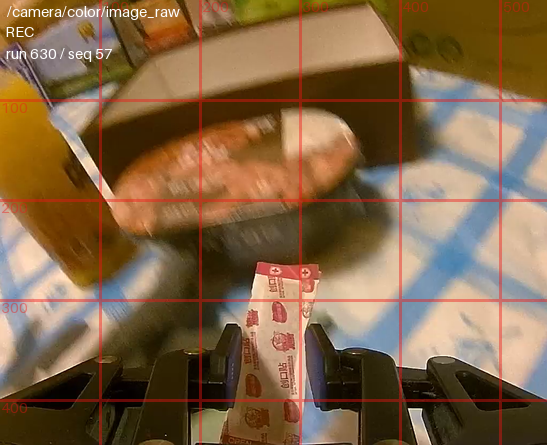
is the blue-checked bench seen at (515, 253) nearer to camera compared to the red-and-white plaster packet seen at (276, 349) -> no
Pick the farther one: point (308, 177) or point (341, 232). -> point (341, 232)
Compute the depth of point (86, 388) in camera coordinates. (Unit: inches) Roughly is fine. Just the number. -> 3
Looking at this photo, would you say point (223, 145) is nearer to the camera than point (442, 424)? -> no
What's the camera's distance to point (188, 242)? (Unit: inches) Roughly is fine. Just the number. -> 12
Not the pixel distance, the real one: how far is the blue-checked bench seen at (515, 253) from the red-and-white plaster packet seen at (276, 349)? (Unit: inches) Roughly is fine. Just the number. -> 9
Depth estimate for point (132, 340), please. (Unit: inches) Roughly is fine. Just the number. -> 13
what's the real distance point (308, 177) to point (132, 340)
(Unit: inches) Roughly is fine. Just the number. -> 8
